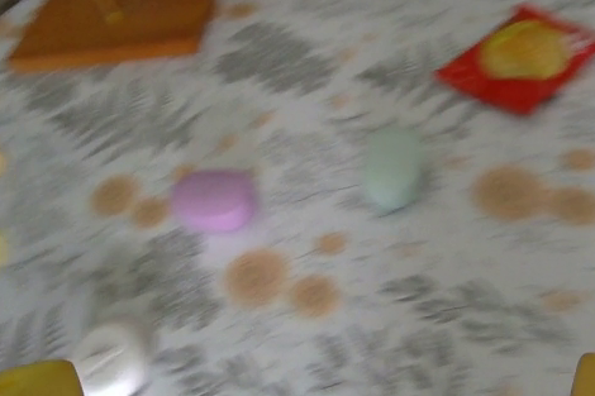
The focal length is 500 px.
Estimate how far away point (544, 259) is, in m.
0.29
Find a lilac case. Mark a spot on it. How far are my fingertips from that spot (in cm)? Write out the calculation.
Where the fingertips would meet: pixel (327, 382), depth ≈ 9.3 cm
Lilac case: pixel (212, 200), depth ≈ 33.1 cm
Forward = object depth - fingertip depth = 33.1 - 9.3 = 23.8 cm
Right of the fingertips ≈ -7.4 cm
Down from the fingertips ≈ -3.2 cm
Total distance = √(forward² + right² + down²) = √(23.8² + (-7.4)² + (-3.2)²) = 25.1 cm
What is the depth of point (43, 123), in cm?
45.9
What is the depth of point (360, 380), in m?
0.27
